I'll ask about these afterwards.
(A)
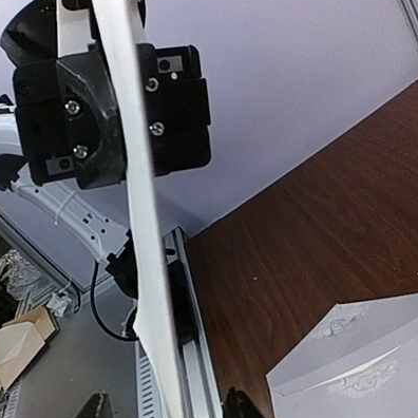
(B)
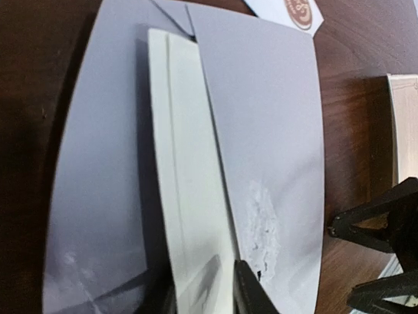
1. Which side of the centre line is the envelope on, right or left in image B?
left
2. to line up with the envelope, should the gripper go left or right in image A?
right
